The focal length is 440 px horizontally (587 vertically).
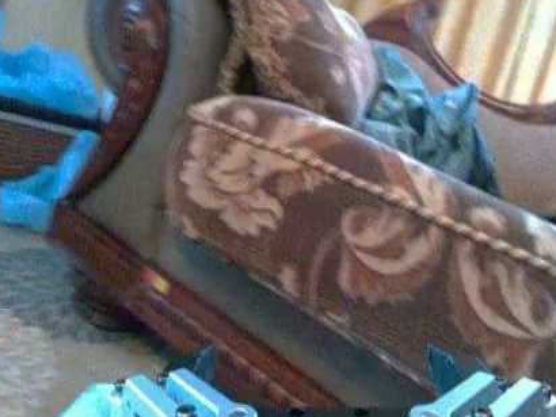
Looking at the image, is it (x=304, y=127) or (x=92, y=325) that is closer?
(x=304, y=127)

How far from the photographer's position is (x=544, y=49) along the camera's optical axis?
1.781 meters

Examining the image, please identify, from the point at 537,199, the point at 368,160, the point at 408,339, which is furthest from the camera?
the point at 537,199

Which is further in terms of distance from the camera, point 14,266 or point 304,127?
point 14,266

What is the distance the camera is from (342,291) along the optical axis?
612 millimetres

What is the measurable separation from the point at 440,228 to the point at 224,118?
362 mm

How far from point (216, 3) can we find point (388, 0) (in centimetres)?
151.0

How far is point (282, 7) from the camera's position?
0.839 m

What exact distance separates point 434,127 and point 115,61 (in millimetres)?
725

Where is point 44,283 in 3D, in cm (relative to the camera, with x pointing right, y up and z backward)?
(-52.2, -12.6, -100.3)

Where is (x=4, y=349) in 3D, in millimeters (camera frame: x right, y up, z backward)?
(-476, -186, -783)

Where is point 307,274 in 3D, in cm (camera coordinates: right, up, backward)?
(4.2, -7.1, -63.4)

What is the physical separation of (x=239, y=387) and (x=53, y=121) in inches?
37.97

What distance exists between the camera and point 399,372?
578 mm

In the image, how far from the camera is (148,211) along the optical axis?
2.803 feet

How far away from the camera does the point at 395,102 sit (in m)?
1.240

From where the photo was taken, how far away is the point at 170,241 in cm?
84.4

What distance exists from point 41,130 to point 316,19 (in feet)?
3.016

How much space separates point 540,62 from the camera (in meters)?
1.785

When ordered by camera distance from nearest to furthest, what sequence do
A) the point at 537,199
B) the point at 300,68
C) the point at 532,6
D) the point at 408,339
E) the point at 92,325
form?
the point at 408,339 < the point at 300,68 < the point at 92,325 < the point at 537,199 < the point at 532,6

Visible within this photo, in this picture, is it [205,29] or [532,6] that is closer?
[205,29]

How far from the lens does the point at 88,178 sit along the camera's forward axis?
915mm

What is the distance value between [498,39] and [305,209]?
161.7 centimetres
